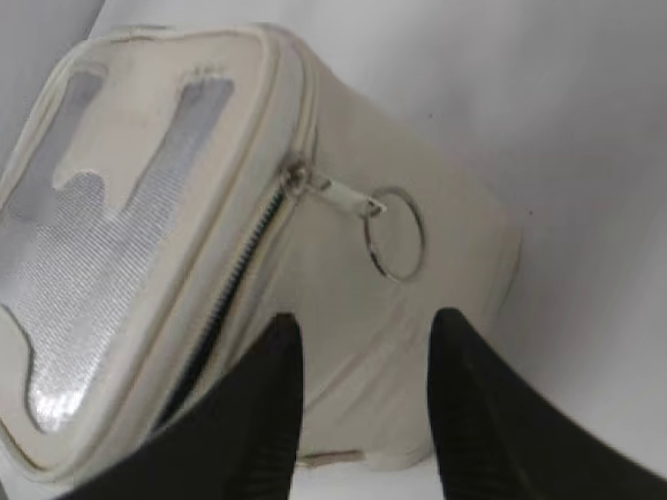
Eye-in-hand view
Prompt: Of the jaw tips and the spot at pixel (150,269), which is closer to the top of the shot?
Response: The spot at pixel (150,269)

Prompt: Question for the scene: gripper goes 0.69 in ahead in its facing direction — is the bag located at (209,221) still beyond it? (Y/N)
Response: Y

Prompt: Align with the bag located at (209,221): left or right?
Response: Left

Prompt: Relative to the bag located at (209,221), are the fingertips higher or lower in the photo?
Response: Lower

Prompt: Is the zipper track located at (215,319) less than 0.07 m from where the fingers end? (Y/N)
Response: Y

